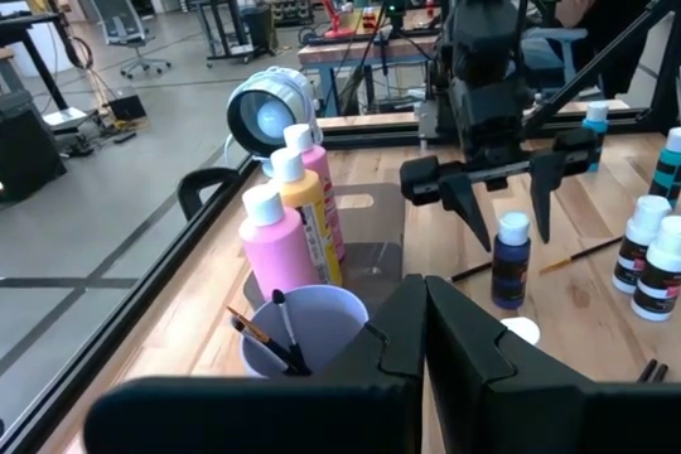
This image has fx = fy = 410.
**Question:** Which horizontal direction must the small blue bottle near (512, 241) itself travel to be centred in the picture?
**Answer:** Left.

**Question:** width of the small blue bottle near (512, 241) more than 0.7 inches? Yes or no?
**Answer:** Yes.

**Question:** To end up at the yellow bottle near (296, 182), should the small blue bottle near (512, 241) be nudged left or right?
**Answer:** Left.

